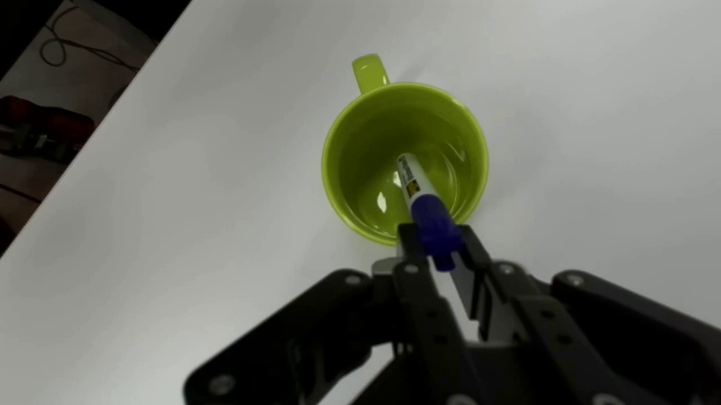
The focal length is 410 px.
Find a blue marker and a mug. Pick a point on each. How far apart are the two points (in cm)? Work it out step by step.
Blue marker: pixel (441, 238), depth: about 15.5 cm
Mug: pixel (404, 118), depth: about 25.0 cm
Gap in the image plane: about 6.5 cm
Depth gap = 25.0 - 15.5 = 9.5 cm
Total distance = sqrt(gap in the image plane^2 + depth gap^2) = sqrt(6.5^2 + 9.5^2) = 11.5 cm
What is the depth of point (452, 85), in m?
0.310
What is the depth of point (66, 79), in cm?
115.8
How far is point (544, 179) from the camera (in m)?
0.293
